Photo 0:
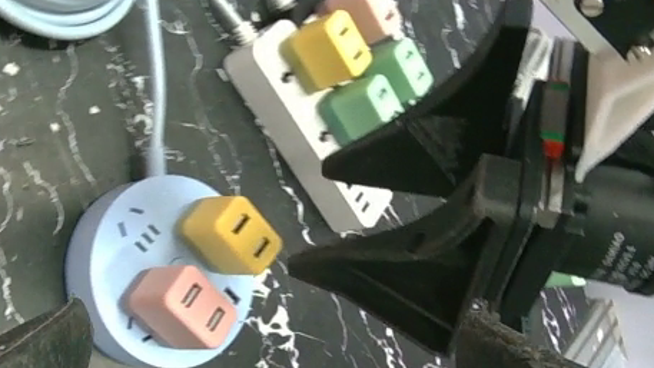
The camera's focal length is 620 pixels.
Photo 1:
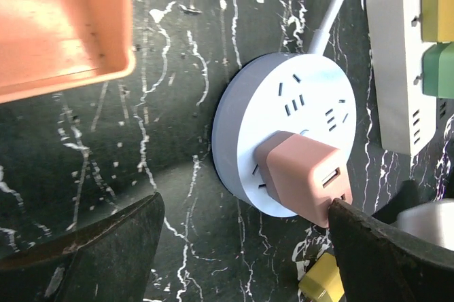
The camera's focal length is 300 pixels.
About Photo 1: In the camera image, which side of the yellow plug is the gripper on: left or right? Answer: left
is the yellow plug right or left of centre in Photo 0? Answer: left
